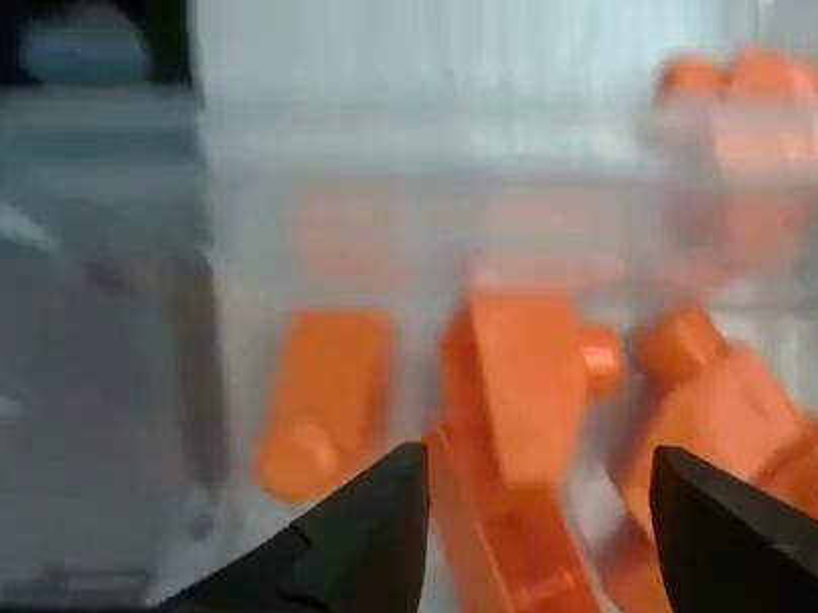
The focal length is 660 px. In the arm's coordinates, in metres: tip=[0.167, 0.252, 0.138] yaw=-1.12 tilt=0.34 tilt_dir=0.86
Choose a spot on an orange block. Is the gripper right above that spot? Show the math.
Orange block: pixel (331, 401)
Where the gripper would land: (562, 403)
Error right in the picture ~ -0.072 m
Error up in the picture ~ 0.000 m
Picture right, in the arm's axes = (cos(yaw), sin(yaw)) = (cos(-1.12), sin(-1.12)) = (0.436, -0.900)
Picture up, in the arm's axes = (-sin(yaw), cos(yaw)) = (0.900, 0.436)
Move = error right * picture right + error up * picture up = -0.072 * (0.436, -0.900) + 0.000 * (0.900, 0.436) = (-0.031, 0.065) m
New position = tip + move = (0.167, 0.252) + (-0.031, 0.065) = (0.136, 0.317) m
Distance to move = sqrt((-0.031)**2 + 0.065**2) = 0.072 m
Lined up (within 0.02 m)? 0.072 >= 0.02, so no
